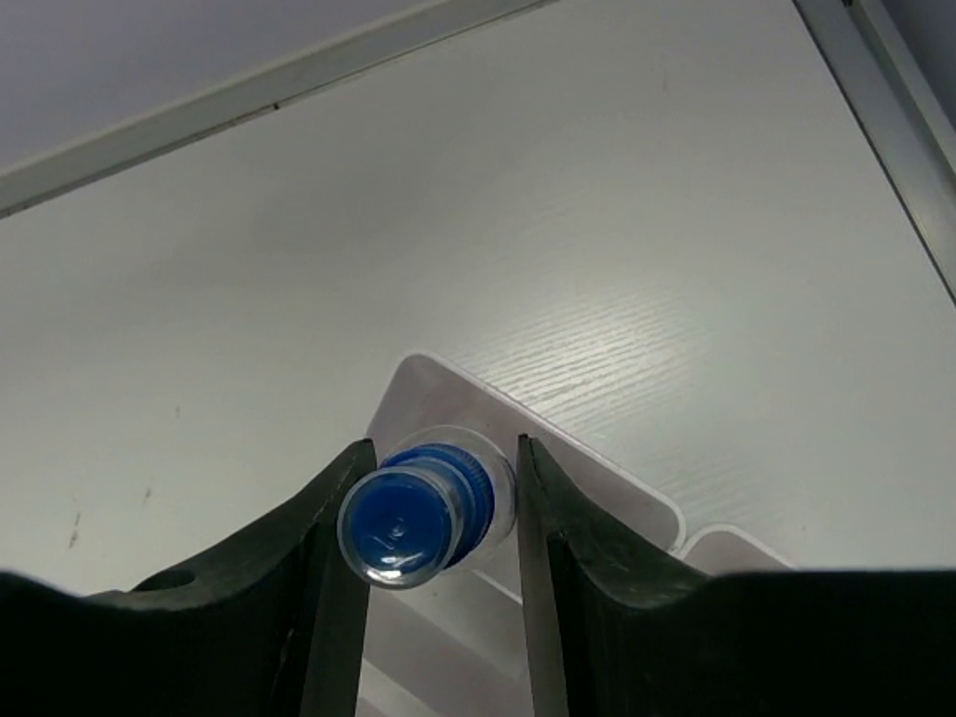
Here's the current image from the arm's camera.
In the comparison of the blue-capped bottle at pixel column 429, row 513 and the white organiser tray at pixel column 443, row 673, the gripper's nearest is the blue-capped bottle.
